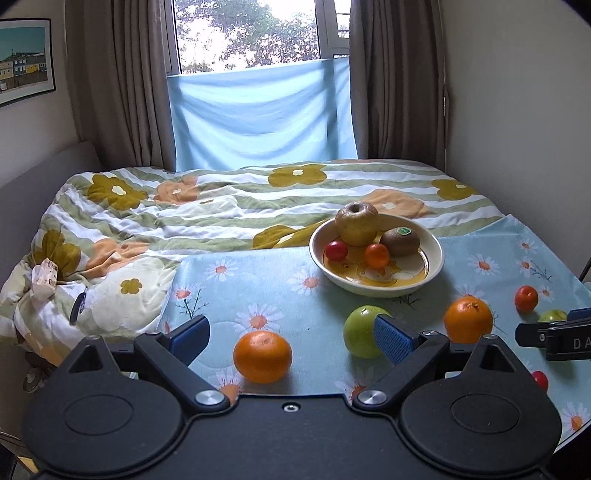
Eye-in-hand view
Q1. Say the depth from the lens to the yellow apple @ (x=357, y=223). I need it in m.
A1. I'd say 0.391 meters.

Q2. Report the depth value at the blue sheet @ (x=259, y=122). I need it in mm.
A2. Roughly 1504 millimeters.

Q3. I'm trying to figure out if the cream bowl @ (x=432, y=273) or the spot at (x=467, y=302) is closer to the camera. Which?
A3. The spot at (x=467, y=302) is in front.

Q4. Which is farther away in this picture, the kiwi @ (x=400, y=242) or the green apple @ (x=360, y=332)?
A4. The kiwi sits farther back.

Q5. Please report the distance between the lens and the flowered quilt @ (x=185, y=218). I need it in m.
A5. 1.002 meters, roughly.

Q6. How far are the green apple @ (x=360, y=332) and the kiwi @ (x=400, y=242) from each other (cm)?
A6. Estimated: 18.5 centimeters.

